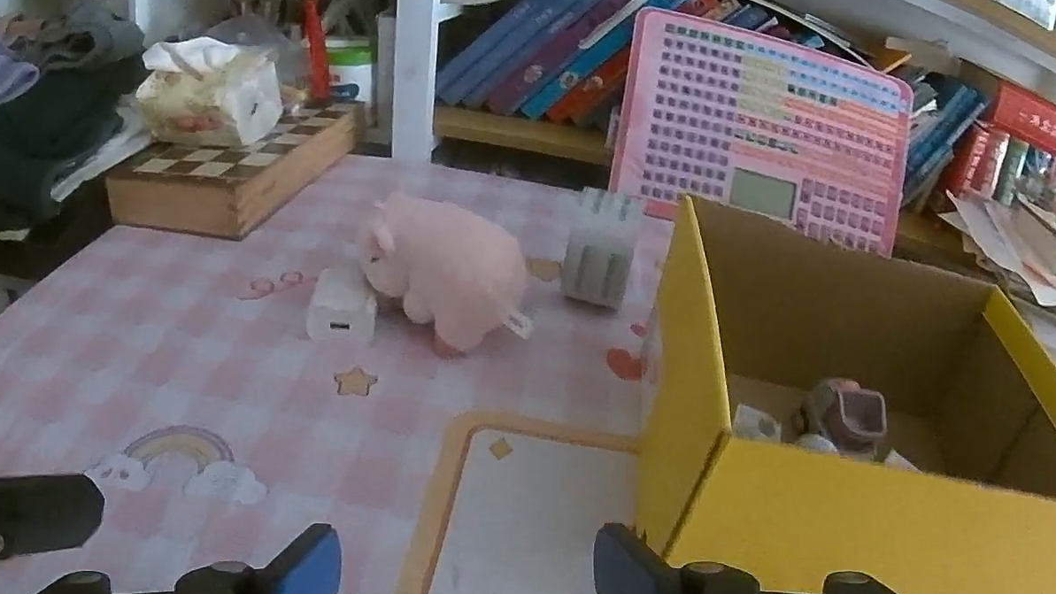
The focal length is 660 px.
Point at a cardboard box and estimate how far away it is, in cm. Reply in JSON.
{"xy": [1019, 507], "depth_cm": 18.7}
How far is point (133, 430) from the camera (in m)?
0.34
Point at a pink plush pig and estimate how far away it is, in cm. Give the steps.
Pixel: (453, 267)
Edges: (382, 203), (506, 322)
Size in the image = √((506 − 382)² + (322 − 203)²) = 172 px
Real size ≈ 10.7 cm
Depth = focal length × real size ÷ size in the image = 660 × 10.7 ÷ 172 = 41.1 cm
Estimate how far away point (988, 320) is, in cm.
33.8
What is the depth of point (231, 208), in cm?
50.5
